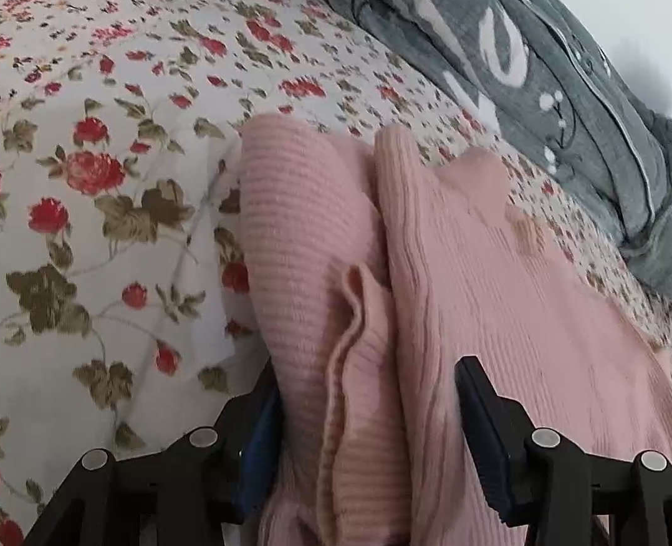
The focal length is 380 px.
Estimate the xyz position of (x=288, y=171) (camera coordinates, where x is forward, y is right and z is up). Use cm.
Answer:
(11.8, -1.5, 3.2)

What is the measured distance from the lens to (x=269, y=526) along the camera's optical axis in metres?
0.082

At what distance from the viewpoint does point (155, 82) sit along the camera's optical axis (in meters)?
0.142

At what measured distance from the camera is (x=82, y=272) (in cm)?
9.2

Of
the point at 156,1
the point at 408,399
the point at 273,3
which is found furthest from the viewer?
the point at 273,3

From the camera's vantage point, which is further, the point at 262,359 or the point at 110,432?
the point at 262,359

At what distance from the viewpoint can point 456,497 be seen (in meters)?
0.087

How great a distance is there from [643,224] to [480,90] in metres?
0.419

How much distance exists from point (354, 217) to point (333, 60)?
20.4 cm

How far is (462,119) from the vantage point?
366 millimetres

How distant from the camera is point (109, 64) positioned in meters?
0.129

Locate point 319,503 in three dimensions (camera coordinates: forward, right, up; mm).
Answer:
(82, -5, -56)

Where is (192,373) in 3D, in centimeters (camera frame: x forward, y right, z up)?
(10.0, -4.0, -2.8)

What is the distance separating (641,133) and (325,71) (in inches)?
20.80

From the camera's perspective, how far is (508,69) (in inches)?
13.49

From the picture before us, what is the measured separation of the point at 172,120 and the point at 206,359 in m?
0.099

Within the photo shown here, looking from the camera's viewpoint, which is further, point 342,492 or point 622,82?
point 622,82

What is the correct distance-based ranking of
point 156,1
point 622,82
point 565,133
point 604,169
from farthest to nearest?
point 622,82
point 604,169
point 565,133
point 156,1

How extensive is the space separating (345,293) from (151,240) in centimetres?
6.4

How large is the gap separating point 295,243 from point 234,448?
5.9cm

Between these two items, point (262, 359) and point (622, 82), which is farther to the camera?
point (622, 82)

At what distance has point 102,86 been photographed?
12.2 cm

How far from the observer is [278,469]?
9.2 centimetres
